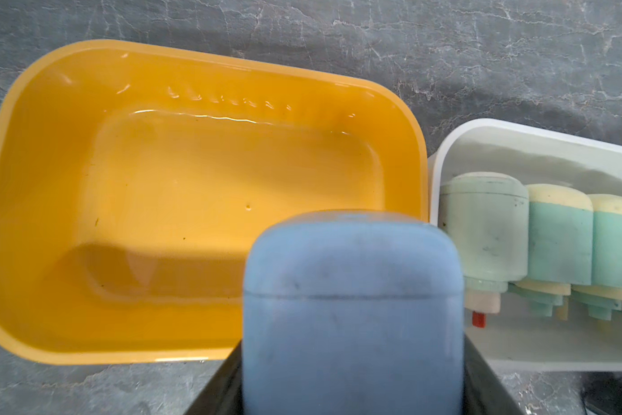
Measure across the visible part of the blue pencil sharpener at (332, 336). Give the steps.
True span ≈ 5.1 cm
Edges: (243, 336), (463, 336)
Span in pixels = 463 - 243 = 220 px
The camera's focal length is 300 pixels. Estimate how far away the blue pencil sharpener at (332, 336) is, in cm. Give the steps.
Depth = focal length × true span / span in pixels = 300 × 5.1 / 220 = 7.0 cm
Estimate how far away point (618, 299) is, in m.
0.218
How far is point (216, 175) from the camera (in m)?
0.233
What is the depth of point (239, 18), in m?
0.259
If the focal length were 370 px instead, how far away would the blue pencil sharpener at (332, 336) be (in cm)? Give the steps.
Depth = focal length × true span / span in pixels = 370 × 5.1 / 220 = 8.6 cm
